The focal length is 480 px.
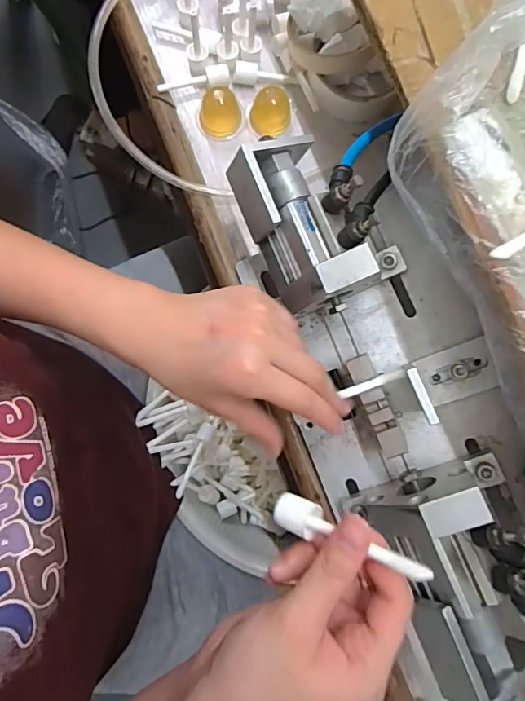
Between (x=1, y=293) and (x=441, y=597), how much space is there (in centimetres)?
32.8

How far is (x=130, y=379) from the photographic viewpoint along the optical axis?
54.7 cm

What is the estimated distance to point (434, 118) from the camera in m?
0.25

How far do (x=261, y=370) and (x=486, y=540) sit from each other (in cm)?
16.6

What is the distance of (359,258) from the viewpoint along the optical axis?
0.30m

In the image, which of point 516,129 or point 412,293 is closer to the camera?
point 516,129

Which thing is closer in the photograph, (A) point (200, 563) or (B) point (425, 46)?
(B) point (425, 46)

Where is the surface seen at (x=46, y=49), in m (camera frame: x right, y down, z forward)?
(-0.627, -0.879, 1.298)

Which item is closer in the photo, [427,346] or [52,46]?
[427,346]

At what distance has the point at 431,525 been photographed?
0.966 feet

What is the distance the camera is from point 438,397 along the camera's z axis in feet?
1.14

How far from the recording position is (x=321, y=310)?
37.3cm

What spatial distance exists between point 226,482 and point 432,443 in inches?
12.24

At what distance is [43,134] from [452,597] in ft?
3.02

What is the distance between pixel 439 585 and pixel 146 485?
23.0 cm

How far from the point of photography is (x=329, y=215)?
31.6 cm

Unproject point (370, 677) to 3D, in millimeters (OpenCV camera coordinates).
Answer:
(50, 148, 241)

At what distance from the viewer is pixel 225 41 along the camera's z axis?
408 millimetres

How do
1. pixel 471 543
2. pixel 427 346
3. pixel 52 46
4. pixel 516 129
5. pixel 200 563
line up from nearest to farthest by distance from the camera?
pixel 516 129
pixel 471 543
pixel 427 346
pixel 200 563
pixel 52 46

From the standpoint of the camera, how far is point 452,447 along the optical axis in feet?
1.17

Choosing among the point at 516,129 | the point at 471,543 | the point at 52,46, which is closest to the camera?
the point at 516,129

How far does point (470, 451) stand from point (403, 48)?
0.27 metres

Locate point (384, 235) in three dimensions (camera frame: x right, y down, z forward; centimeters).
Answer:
(9.4, -9.0, 36.4)
